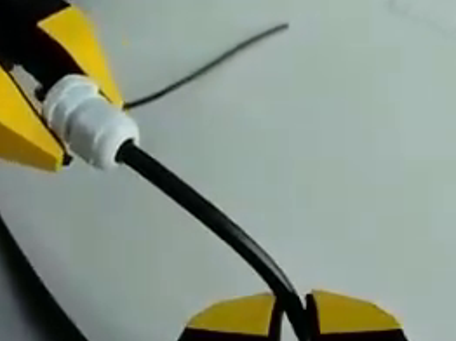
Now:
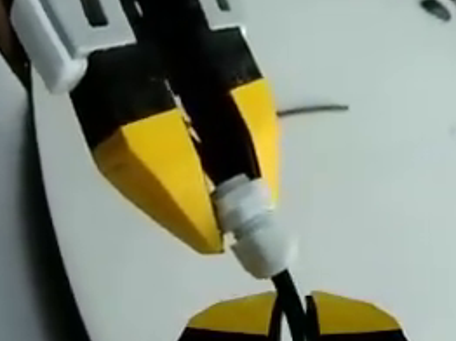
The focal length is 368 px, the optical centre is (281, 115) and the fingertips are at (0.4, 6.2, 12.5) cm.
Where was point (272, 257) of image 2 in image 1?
[98, 130]
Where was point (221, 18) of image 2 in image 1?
out of view
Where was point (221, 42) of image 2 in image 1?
out of view
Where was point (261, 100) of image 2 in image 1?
[72, 21]
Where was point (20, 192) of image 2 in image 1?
[1, 262]
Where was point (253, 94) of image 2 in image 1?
[62, 20]
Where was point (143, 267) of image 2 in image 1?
[126, 268]
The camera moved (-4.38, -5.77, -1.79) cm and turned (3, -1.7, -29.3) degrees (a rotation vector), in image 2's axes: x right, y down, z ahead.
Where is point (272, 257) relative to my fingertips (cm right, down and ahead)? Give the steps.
Match in image 1: (98, 130)
Lens distortion: large, but it mostly cancels out here
Corrected for the turn = (98, 130) rotated by (-3, 1.7, 29.3) degrees = (122, 61)
Shift in y = 61 - 257 = -196 px
Pixels from centre = 61 - 115 = -54 px
Depth = (focal length * move down - pixels from centre * move ahead) / shift = (368 * (-5.77) - (-54) * (-1.79)) / (-196) = (-2123.36 - 96.66) / (-196) = -2220.02 / (-196) = 11.3 cm
Right of the camera ~ -0.3 cm
Down from the camera ~ 4.6 cm
Offset = (right, down, depth) - fingertips = (-0.3, 4.6, 11.3) - (0.4, 6.2, 12.5) = (-0.7, -1.6, -1.2) cm
Is that point where the fingertips would close? maybe
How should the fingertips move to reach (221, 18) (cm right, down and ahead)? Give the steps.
Match in image 1: out of view, so can't triangulate
Estimated depth ~ 13.6 cm
Right of the camera = (x - centre x) * depth / focal length = (221 - 281) * 13.6 / 368 = -2.2 cm
Down from the camera = (y - centre y) * depth / focal length = (18 - 115) * 13.6 / 368 = -3.6 cm
Offset = (right, down, depth) - fingertips = (-2.2, -3.6, 13.6) - (0.4, 6.2, 12.5) = (-2.6, -9.8, 1.1) cm
Is that point where the fingertips would close? no
